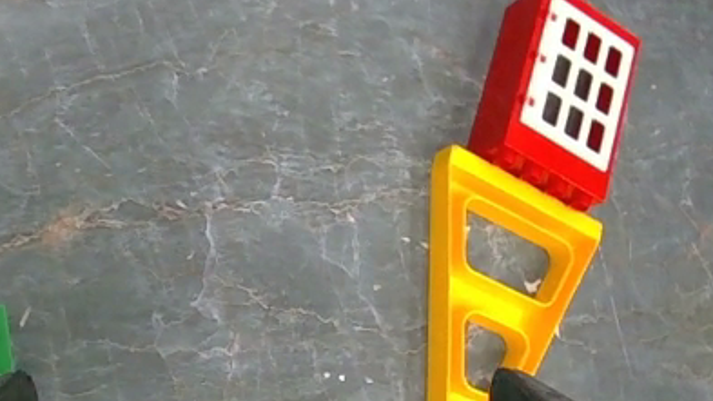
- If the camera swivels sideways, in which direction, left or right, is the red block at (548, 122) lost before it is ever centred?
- left
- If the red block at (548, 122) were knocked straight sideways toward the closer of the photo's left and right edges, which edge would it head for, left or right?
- right
